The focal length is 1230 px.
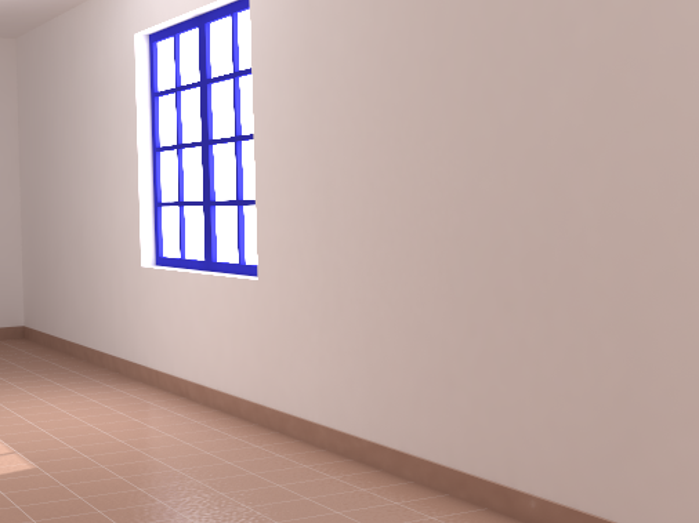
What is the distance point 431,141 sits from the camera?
4570 millimetres

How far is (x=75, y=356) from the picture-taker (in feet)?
28.9

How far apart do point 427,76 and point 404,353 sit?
1087 millimetres

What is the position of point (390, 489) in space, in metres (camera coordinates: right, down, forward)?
(0.15, 0.86, 4.68)

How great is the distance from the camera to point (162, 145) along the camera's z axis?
7533mm

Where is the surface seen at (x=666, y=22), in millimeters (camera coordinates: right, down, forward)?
(897, -677, 3475)

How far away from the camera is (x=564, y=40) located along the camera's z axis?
3867 mm

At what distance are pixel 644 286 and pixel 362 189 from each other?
1.67 m

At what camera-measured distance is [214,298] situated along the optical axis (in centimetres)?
649

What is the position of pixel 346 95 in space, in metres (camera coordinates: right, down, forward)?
(-0.02, -0.70, 5.12)

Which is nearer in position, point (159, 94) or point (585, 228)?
point (585, 228)

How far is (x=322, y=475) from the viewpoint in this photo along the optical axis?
16.2 ft

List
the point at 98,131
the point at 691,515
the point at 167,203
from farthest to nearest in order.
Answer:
the point at 98,131
the point at 167,203
the point at 691,515

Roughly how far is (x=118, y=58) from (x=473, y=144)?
398 centimetres

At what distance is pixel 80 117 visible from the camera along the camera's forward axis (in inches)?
334

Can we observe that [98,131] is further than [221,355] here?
Yes

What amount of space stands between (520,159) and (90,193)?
16.0ft

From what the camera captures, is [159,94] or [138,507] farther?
[159,94]

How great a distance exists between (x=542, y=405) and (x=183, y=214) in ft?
11.6

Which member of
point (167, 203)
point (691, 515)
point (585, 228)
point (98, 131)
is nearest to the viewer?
point (691, 515)

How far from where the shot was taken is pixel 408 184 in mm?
4731

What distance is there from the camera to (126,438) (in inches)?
227

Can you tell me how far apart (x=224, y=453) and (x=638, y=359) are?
90.1 inches
